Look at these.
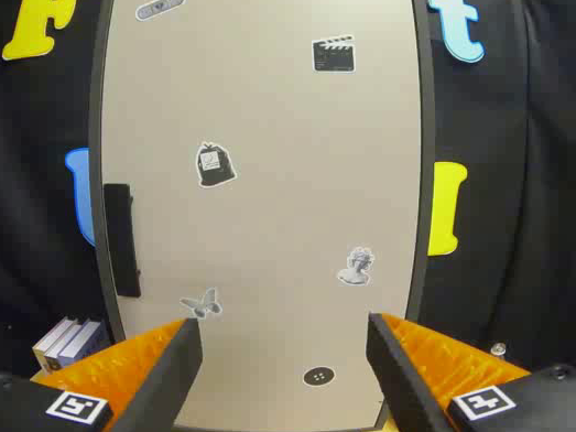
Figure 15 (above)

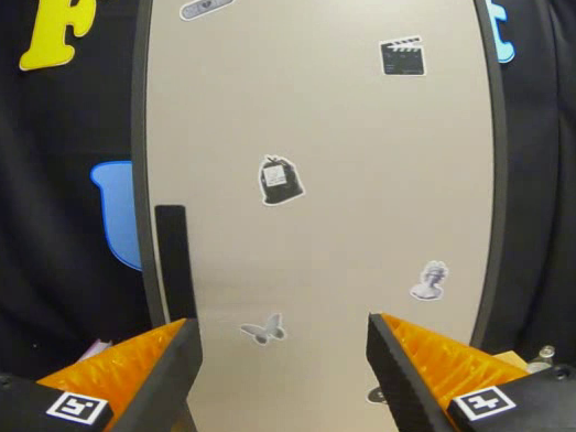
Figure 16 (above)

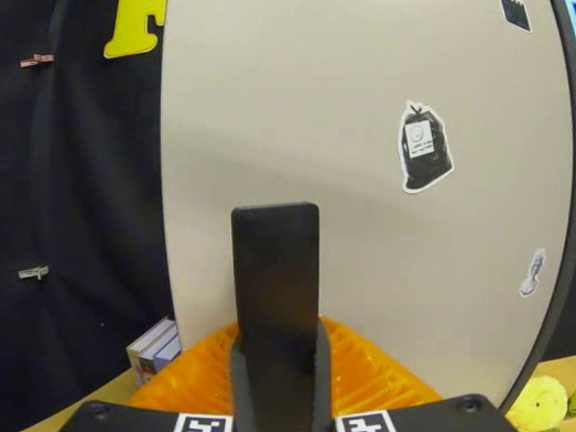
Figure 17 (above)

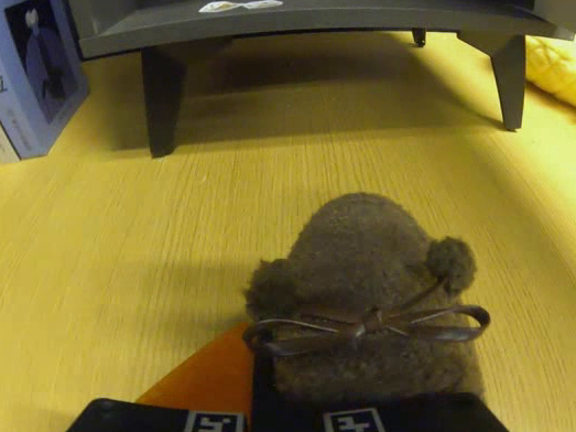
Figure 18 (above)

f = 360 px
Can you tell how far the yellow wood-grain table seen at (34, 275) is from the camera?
approximately 23.1 cm

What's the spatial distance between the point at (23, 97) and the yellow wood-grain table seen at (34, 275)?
approximately 23.8 cm

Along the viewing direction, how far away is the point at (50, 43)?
approximately 33.4 cm

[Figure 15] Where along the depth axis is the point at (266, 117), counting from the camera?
approximately 29.6 cm

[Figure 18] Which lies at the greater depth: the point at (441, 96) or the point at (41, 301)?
the point at (441, 96)

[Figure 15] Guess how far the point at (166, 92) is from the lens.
approximately 28.7 cm

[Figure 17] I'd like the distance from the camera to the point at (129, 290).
approximately 83.9 cm

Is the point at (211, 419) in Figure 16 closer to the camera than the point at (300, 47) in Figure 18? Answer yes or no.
yes

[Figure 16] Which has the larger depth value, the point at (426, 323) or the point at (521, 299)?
the point at (521, 299)

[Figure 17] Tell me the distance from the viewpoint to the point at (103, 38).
approximately 72.4 cm

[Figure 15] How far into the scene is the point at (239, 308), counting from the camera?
approximately 33.6 cm

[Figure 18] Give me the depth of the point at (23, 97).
approximately 30.5 cm

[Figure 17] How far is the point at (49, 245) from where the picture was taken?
approximately 84.0 cm

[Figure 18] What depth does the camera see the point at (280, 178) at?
approximately 29.5 cm

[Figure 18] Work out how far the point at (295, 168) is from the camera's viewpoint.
approximately 30.0 cm

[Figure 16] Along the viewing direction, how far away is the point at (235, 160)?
approximately 27.9 cm

